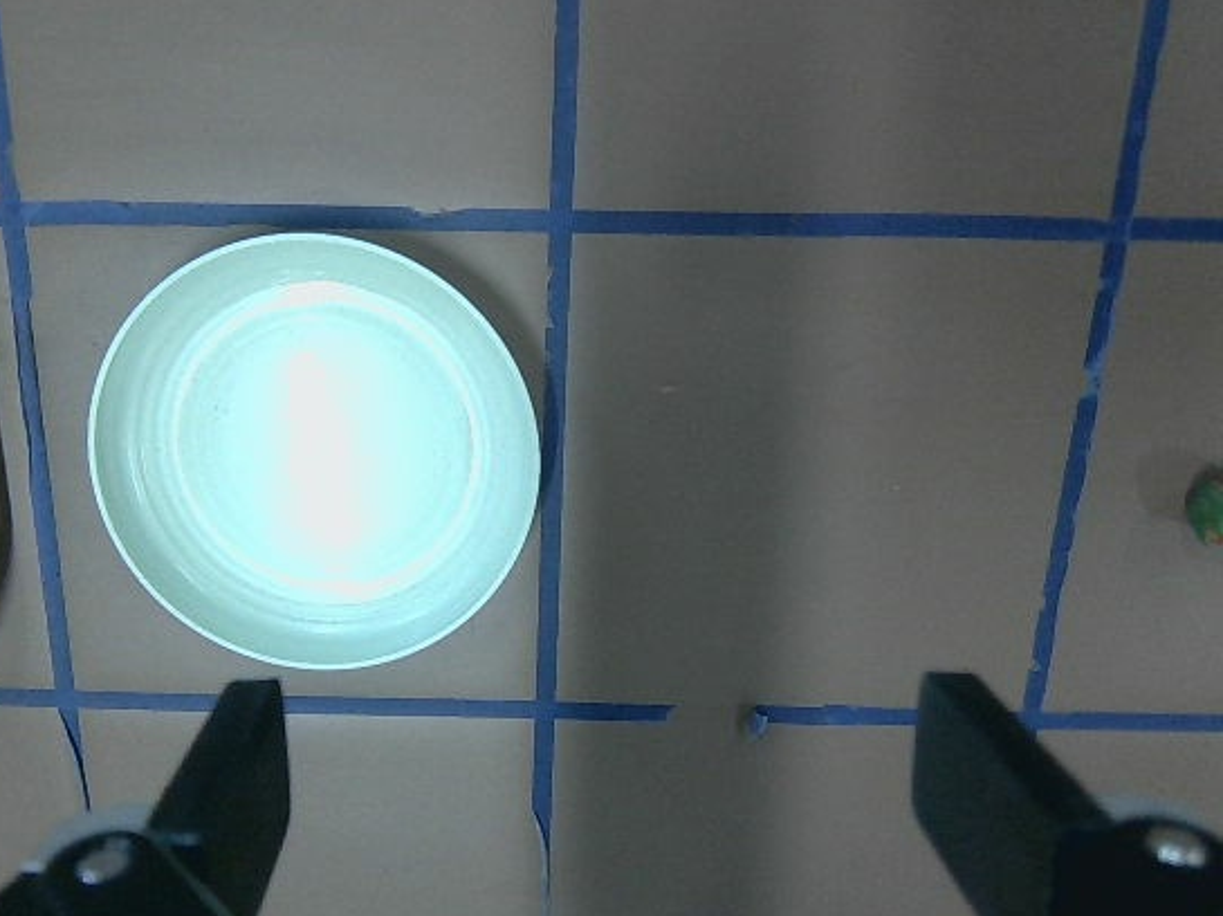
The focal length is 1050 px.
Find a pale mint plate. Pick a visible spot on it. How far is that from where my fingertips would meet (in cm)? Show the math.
Where the fingertips would meet: at (598, 706), depth ≈ 15.9 cm
Pale mint plate: at (315, 447), depth ≈ 47.4 cm
Forward = object depth - fingertip depth = 47.4 - 15.9 = 31.5 cm
Right of the fingertips ≈ -10.5 cm
Down from the fingertips ≈ -4.0 cm
Straight-line distance = √(forward² + right² + down²) = √(31.5² + (-10.5)² + (-4.0)²) = 33.4 cm
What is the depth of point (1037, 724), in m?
0.517
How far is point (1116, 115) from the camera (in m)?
0.436
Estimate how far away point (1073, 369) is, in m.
0.466
